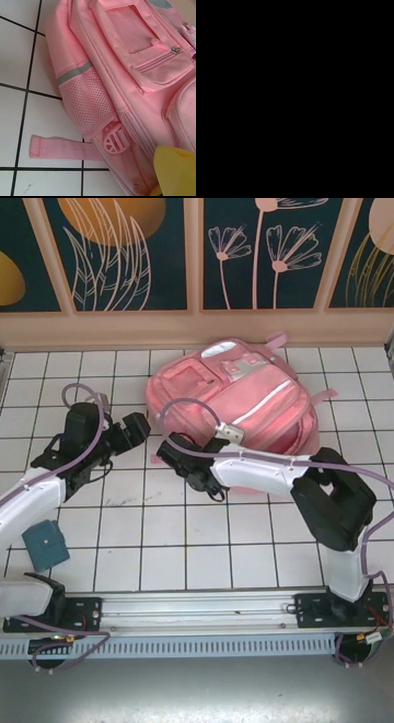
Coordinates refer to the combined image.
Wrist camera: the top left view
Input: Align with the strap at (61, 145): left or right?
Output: Left
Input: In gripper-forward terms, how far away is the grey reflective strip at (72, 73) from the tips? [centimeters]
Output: Roughly 13.7 centimeters
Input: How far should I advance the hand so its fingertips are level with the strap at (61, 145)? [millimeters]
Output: Roughly 121 millimeters
